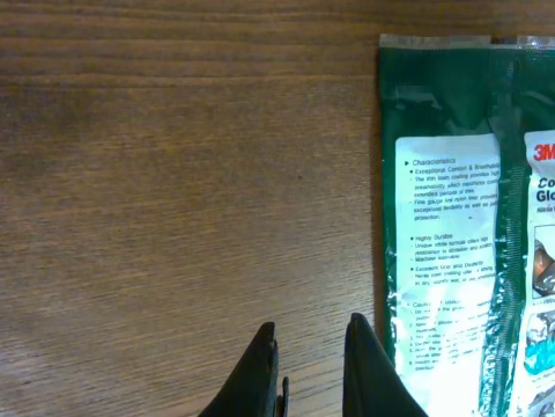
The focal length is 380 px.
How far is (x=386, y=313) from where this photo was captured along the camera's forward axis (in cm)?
19.1

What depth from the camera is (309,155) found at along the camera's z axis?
0.554ft

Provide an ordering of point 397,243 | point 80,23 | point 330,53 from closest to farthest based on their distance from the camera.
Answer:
1. point 80,23
2. point 330,53
3. point 397,243

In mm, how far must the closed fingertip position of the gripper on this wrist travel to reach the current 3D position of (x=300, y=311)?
90

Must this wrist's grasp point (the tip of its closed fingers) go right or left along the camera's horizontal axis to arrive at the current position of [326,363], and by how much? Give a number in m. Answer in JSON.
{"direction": "right", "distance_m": 0.020}

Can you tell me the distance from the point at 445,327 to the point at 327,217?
0.088 meters

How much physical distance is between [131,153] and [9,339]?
3.56 inches

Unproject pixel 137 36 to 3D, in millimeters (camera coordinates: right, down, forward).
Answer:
(-53, -65, 146)

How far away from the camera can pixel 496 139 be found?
0.176 meters

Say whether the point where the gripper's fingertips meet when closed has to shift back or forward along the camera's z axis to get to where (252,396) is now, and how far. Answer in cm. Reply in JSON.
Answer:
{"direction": "back", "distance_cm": 3.1}

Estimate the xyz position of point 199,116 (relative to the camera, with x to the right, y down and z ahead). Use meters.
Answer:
(-0.032, -0.038, 0.156)

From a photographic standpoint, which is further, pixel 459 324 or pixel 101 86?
pixel 459 324

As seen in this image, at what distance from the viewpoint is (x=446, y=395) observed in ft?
0.647

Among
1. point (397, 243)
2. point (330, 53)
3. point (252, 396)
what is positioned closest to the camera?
point (252, 396)

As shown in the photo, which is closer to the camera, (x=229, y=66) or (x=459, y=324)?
(x=229, y=66)

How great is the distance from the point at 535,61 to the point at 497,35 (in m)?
0.025

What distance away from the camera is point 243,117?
0.160 m

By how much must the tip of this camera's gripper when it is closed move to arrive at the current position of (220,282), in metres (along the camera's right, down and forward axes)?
(-0.031, -0.001, 0.077)

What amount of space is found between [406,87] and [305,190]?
0.066 metres

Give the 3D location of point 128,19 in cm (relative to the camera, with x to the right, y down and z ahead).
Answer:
(-5.5, -7.1, 14.4)

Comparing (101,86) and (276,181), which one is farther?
(276,181)

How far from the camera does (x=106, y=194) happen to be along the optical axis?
155 millimetres

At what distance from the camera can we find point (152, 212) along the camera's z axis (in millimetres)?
160

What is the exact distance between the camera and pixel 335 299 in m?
0.186

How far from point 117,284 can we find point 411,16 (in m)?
0.175

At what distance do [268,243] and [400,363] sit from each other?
9.6 centimetres

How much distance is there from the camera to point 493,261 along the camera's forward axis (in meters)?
0.185
